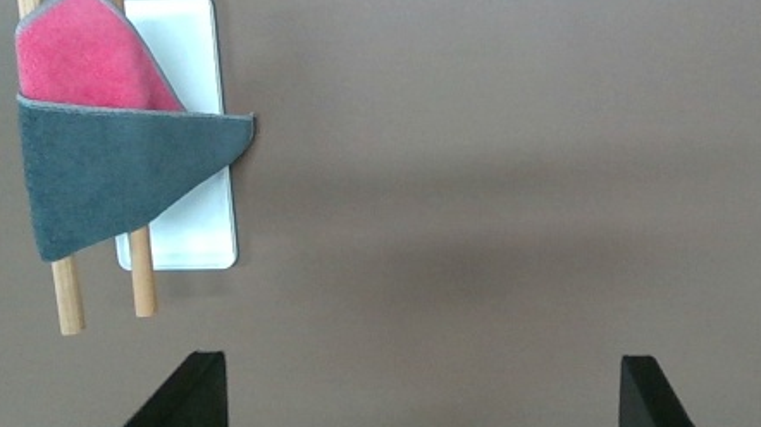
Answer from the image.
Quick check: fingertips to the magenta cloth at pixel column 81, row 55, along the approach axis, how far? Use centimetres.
28.7 cm
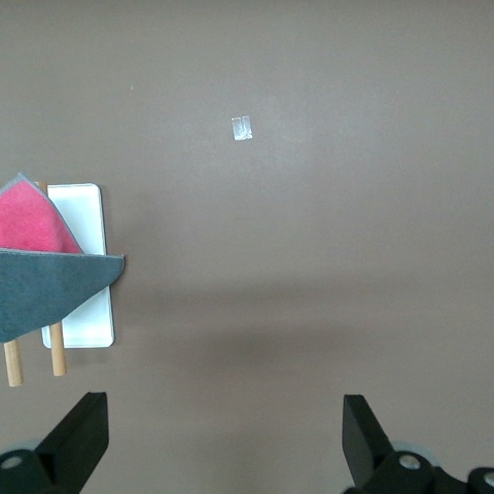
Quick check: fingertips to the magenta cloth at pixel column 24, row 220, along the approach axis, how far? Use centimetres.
29.3 cm
